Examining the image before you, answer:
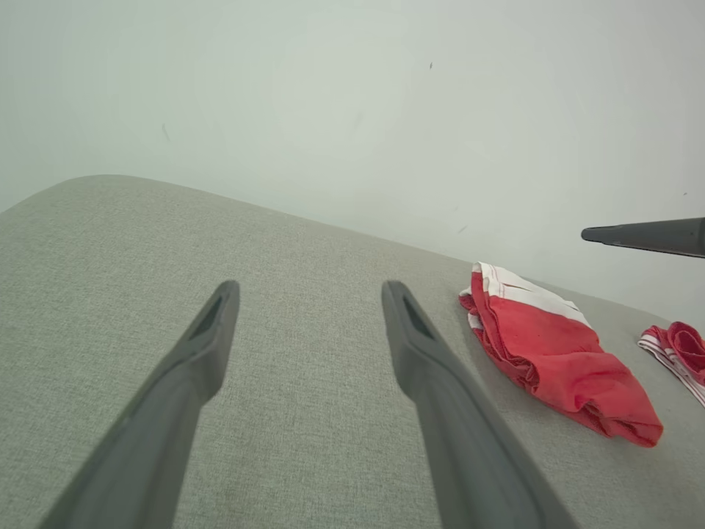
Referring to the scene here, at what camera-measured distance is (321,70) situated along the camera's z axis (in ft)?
1.765

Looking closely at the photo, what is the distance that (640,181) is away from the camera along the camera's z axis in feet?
2.235

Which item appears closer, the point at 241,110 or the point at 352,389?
the point at 352,389

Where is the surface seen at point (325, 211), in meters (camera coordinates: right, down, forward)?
(-0.052, -0.098, 0.664)

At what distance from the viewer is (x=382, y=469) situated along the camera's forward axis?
0.229 metres

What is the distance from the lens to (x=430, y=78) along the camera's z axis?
0.560 metres

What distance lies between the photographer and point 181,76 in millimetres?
520

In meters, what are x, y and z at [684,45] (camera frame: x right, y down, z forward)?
(0.508, -0.335, 0.569)

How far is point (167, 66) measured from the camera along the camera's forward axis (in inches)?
20.10

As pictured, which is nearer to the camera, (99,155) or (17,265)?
(17,265)

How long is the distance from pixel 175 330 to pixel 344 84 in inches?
18.19

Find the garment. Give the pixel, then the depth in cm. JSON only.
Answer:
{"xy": [549, 353], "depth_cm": 32.9}

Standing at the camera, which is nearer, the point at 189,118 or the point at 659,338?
the point at 659,338

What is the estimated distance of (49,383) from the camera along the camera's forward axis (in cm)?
19.4

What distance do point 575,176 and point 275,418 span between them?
0.670 metres

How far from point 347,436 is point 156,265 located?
0.709ft

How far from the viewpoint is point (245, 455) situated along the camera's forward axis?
206 mm

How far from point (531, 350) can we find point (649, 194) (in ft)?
1.887
